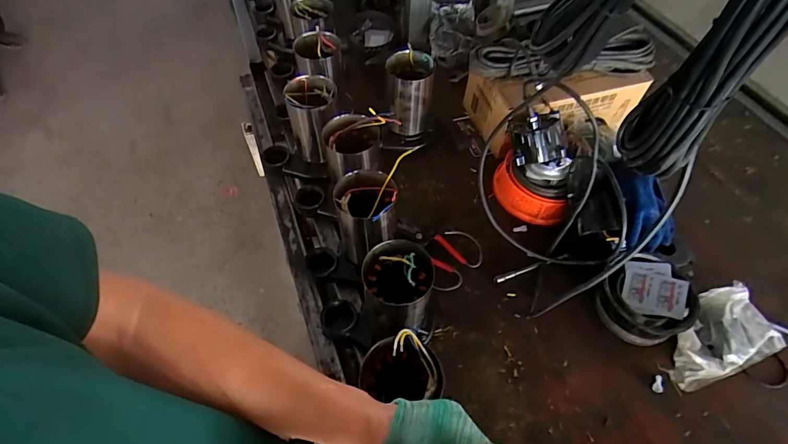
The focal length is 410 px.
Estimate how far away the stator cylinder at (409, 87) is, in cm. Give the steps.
Edges: (411, 48), (402, 135)
Actual size ≈ 17.1 cm
Apparent size = √((411 − 402)² + (135 − 48)²) = 87 px
Distance from the camera = focal length × actual size / apparent size = 410 × 17.1 / 87 = 80.6 cm
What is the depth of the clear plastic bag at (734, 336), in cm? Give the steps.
Edges: (666, 372), (768, 321)
Actual size ≈ 17.3 cm
Apparent size = √((768 − 666)² + (372 − 321)²) = 114 px
Distance from the camera = focal length × actual size / apparent size = 410 × 17.3 / 114 = 62.2 cm
